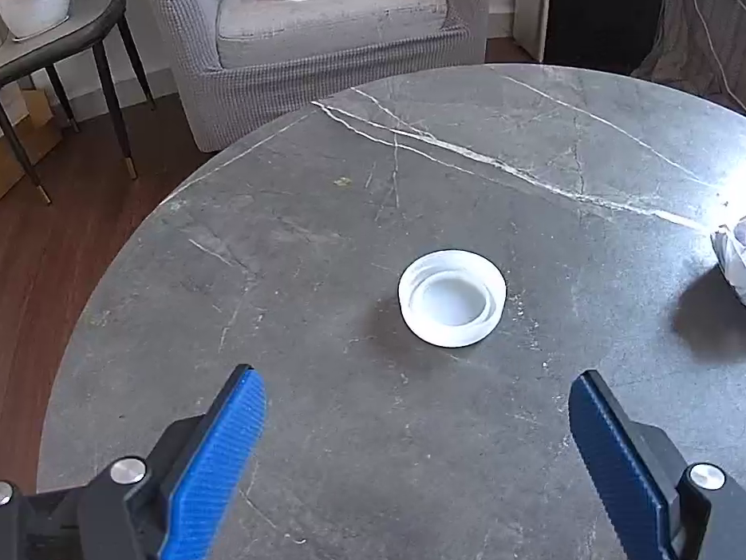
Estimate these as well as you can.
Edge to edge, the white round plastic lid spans 4.1 centimeters.
